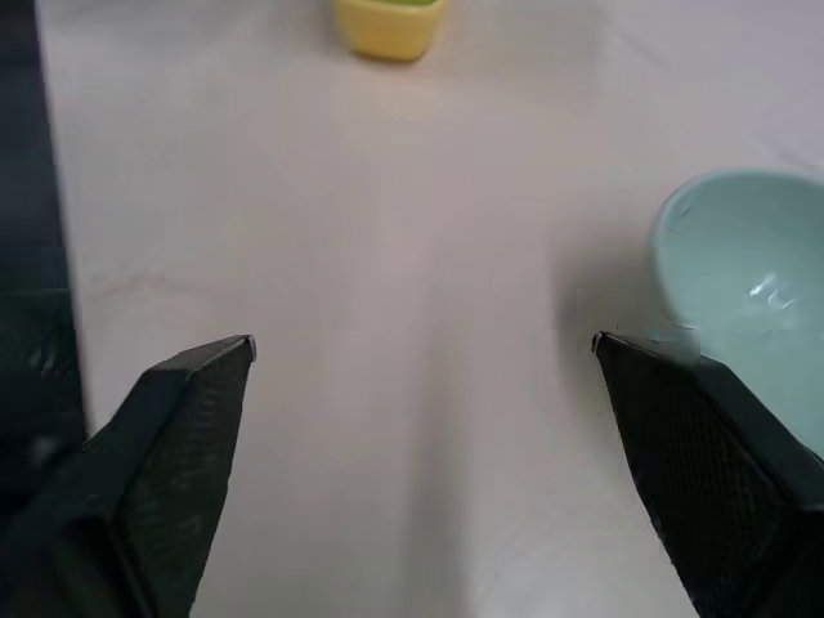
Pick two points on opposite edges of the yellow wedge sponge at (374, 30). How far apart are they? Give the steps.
Physical span ≈ 5.3 cm
Opposite edges: (340, 30), (434, 30)
Apparent span = 434 − 340 = 94 px
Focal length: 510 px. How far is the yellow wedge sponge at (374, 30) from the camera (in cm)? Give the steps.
Distance from the camera = focal length × physical span ÷ apparent span = 510 × 5.3 ÷ 94 = 28.8 cm
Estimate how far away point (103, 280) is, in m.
0.207
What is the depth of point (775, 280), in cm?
21.5
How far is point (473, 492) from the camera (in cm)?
17.2
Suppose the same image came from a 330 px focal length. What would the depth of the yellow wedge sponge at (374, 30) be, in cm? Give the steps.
Distance from the camera = focal length × physical span ÷ apparent span = 330 × 5.3 ÷ 94 = 18.6 cm
